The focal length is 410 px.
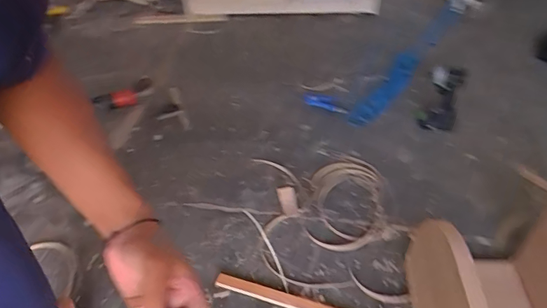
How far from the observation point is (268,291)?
1.063 metres

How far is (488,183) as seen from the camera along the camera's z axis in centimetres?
132.6

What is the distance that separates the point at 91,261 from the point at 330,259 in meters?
0.684

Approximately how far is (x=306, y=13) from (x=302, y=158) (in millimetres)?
1081

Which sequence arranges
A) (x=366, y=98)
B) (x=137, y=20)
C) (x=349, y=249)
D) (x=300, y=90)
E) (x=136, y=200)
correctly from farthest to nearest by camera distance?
(x=137, y=20) → (x=300, y=90) → (x=366, y=98) → (x=349, y=249) → (x=136, y=200)

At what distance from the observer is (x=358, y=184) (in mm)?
1320

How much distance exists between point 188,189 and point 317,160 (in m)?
0.455

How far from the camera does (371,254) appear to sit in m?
1.112

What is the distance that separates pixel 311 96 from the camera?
5.485 feet

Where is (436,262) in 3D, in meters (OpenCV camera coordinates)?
(0.398, 0.265, 1.000)

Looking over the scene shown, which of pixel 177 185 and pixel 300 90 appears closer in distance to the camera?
pixel 177 185

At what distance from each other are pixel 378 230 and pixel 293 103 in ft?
2.350

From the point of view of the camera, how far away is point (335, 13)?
230.6cm

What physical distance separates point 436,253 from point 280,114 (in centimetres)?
81.1

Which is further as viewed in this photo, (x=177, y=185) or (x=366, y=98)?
(x=366, y=98)

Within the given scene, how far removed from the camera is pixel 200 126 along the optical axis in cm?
158.6

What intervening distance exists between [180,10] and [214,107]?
3.043ft

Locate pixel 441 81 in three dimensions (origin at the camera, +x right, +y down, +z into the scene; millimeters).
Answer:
(578, -251, 1413)

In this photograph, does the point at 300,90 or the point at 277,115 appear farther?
the point at 300,90

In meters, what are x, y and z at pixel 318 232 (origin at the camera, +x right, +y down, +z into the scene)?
(0.130, 0.228, 1.190)

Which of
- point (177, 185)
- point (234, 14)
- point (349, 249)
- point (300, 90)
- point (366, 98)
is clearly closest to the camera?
point (349, 249)

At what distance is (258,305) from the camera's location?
3.437ft

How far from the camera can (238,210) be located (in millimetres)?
1260
